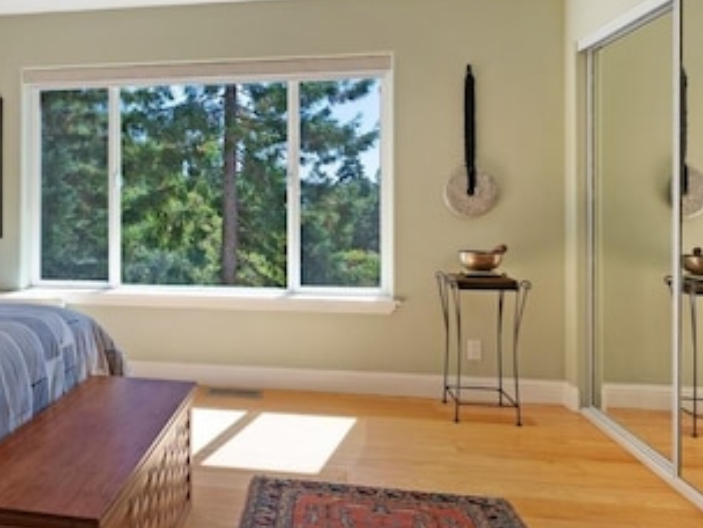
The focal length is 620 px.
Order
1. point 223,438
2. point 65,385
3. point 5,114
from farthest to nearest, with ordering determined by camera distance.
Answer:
1. point 5,114
2. point 223,438
3. point 65,385

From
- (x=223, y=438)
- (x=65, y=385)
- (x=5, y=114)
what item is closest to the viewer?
(x=65, y=385)

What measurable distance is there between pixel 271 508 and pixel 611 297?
7.08 ft

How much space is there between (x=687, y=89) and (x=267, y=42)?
2.20 m

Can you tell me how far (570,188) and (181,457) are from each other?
275 cm

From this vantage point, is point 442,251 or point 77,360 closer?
point 77,360

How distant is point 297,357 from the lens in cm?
393

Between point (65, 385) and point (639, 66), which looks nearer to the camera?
point (65, 385)

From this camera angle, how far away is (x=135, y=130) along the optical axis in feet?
12.8

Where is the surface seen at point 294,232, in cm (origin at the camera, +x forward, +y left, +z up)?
(401, 40, 21)

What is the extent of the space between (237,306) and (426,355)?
1.18m

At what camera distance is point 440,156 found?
3.92 m

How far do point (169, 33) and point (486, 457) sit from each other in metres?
3.00

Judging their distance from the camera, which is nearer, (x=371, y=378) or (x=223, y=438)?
(x=223, y=438)

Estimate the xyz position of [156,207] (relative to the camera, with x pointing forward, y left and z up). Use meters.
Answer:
(3.95, 1.32, 0.38)

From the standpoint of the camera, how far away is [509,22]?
388cm

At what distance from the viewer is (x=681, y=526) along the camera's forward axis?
266cm

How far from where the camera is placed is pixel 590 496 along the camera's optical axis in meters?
2.84

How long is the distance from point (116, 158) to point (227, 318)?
1.31 m

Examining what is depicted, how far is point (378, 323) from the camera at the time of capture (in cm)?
395

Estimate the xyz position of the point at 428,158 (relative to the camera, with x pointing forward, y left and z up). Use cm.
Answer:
(392, -42, 65)

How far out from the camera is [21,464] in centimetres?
149

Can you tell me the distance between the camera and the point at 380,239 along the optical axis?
402cm
